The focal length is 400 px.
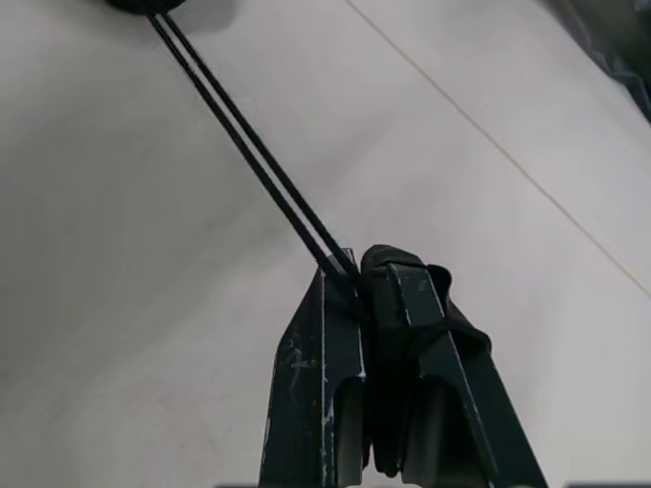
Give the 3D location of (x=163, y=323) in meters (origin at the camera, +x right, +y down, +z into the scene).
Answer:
(-0.054, 0.028, 0.136)

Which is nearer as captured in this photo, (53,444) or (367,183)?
(53,444)

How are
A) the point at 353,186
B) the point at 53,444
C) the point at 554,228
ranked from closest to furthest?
the point at 53,444, the point at 353,186, the point at 554,228

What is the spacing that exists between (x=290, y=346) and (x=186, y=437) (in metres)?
0.083

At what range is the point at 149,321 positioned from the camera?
13.4 centimetres

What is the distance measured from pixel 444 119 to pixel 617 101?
0.243m

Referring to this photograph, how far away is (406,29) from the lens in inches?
10.39

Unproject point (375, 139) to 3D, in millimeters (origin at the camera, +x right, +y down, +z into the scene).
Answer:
(30, -56, 218)

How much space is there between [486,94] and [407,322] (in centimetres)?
26.6

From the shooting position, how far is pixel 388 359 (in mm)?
64

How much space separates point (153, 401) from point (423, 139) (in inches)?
7.61

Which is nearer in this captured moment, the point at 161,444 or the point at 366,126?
the point at 161,444

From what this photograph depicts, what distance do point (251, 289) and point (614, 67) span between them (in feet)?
1.353

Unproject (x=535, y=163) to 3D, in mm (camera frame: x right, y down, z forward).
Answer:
(149, -55, 277)

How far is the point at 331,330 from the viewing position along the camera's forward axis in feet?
0.217

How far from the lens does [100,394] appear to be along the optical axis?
0.120m

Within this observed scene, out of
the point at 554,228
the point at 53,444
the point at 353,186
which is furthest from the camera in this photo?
the point at 554,228

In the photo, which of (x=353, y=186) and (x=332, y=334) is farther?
(x=353, y=186)

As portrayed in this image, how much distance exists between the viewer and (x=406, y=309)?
0.066 meters

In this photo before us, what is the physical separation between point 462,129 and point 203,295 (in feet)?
0.643

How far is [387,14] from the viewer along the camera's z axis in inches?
10.26

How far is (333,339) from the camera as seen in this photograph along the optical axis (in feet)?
0.212

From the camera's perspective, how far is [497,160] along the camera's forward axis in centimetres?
26.1
